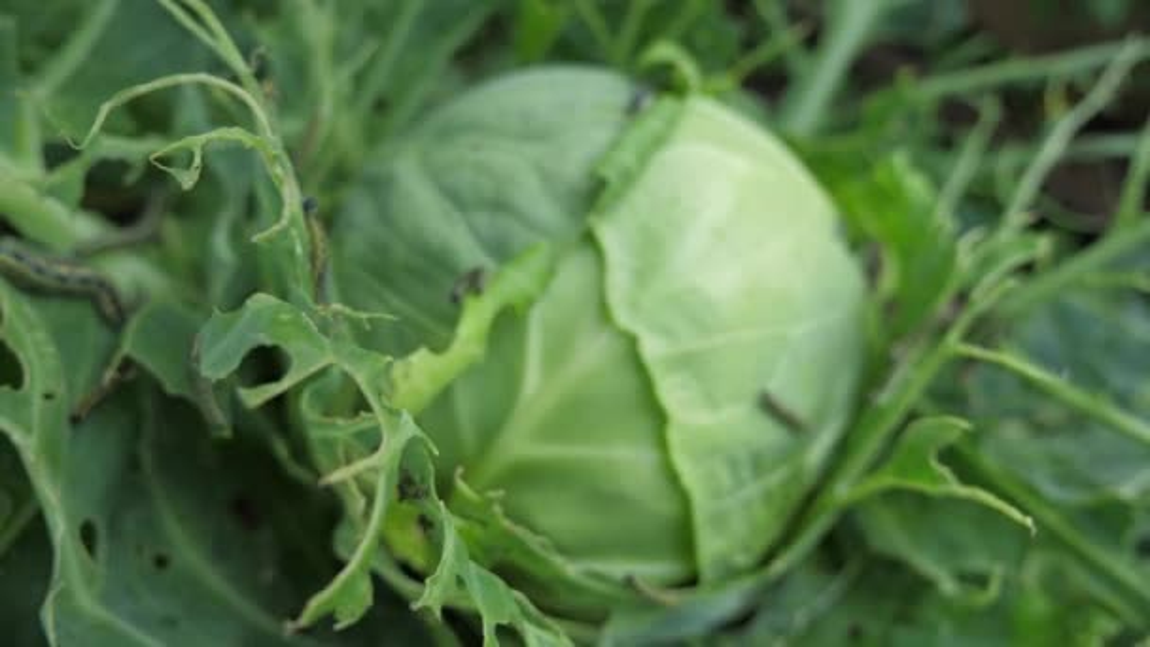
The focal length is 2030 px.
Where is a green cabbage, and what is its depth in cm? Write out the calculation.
Location: (615, 326)
Edge pixels: (471, 91), (763, 557)
Apparent span = √((763 - 471)² + (557 - 91)²) = 550 px
Actual span ≈ 17.0 cm
Distance from the camera = focal length × actual span / apparent span = 2030 × 17.0 / 550 = 62.7 cm
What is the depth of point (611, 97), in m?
0.66
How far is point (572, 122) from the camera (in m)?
0.65
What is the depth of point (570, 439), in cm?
61.7
